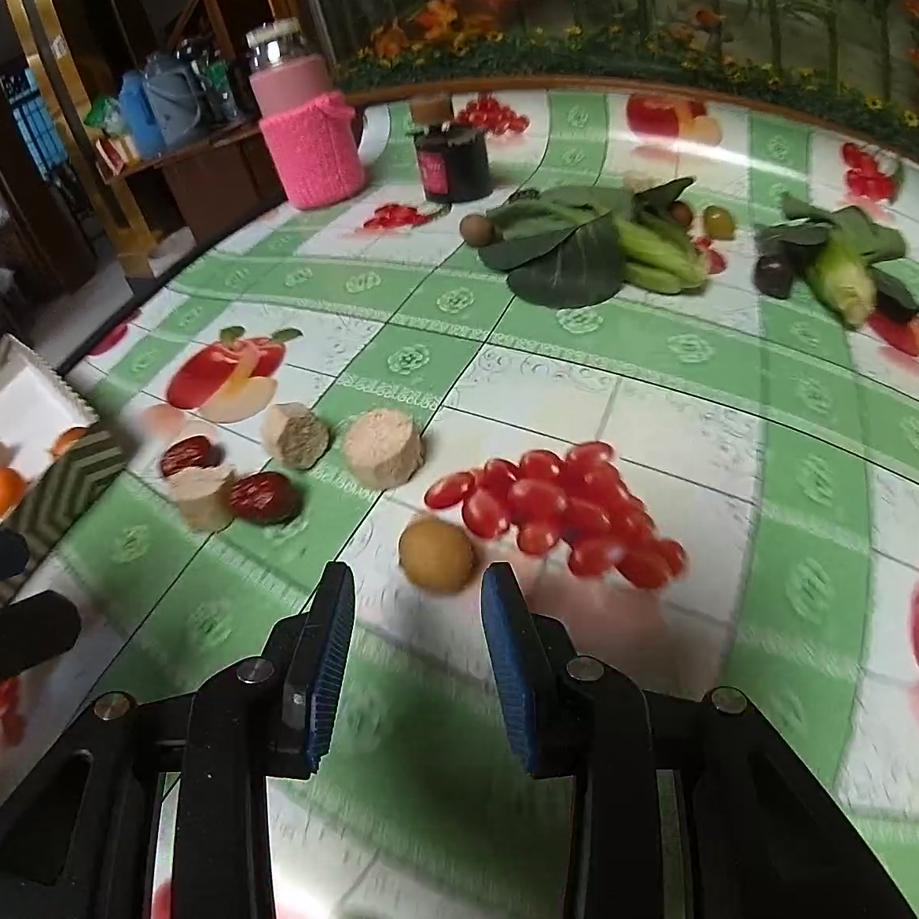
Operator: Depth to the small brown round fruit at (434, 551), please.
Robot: About 144 mm.
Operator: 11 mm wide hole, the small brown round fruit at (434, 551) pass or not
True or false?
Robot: False.
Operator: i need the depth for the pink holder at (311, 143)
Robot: About 353 mm.
